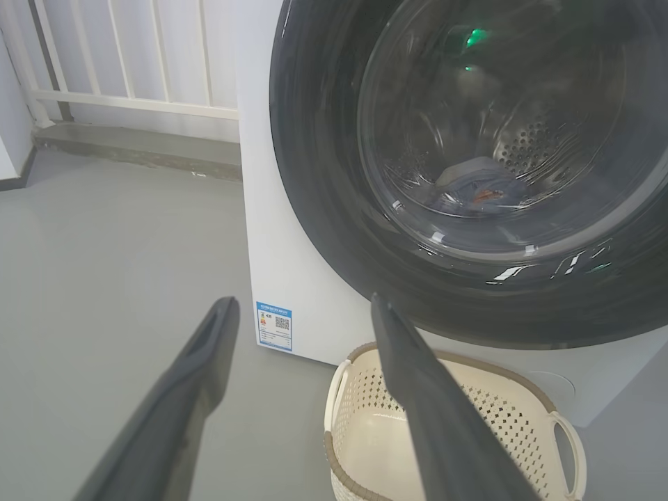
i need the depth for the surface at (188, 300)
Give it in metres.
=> 0.768 m
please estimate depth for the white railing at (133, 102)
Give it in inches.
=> 50.7 in
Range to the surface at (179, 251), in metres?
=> 0.915 m
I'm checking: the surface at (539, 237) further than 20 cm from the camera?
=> yes
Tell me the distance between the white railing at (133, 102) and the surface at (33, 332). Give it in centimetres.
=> 99.4 cm
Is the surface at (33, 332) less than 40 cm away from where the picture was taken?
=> no
